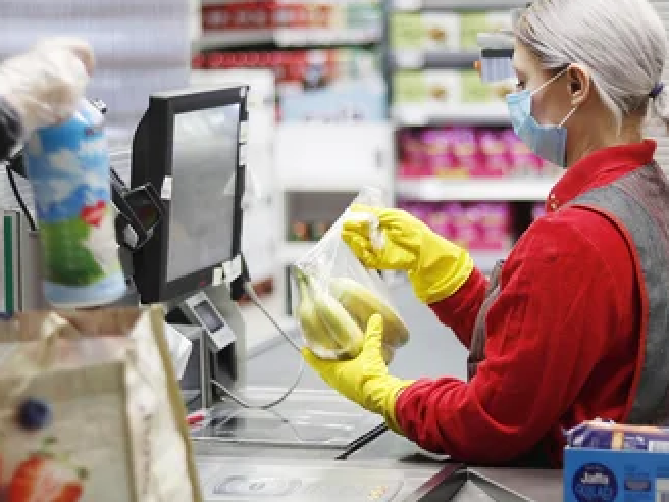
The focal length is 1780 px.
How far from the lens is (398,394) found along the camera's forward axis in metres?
3.01

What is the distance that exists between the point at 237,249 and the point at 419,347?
5.86 ft

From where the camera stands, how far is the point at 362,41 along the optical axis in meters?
12.9

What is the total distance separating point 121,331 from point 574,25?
143cm

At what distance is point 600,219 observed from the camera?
9.27 ft

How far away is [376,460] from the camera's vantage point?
301 cm

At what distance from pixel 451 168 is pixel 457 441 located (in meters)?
7.45

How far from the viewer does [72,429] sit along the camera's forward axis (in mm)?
1694

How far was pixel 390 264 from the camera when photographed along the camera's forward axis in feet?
10.9

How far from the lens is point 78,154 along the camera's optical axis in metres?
2.02

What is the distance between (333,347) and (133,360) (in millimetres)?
1403

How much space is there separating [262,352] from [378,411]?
135cm

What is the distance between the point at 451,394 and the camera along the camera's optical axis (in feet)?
9.50

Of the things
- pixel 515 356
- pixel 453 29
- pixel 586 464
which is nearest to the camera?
pixel 586 464

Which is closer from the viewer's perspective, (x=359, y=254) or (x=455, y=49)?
(x=359, y=254)

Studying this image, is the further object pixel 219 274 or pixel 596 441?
pixel 219 274

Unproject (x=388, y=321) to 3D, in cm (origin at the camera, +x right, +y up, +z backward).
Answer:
(10, -13, -324)

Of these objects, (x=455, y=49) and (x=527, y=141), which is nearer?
(x=527, y=141)

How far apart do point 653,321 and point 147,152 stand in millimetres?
957

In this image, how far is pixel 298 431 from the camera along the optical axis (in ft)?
11.0

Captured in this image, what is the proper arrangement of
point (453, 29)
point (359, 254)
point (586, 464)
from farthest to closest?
point (453, 29) → point (359, 254) → point (586, 464)

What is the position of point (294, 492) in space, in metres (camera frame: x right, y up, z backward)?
(-0.06, -0.37, -2.73)

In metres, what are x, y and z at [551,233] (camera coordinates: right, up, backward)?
(0.34, 0.03, -2.79)
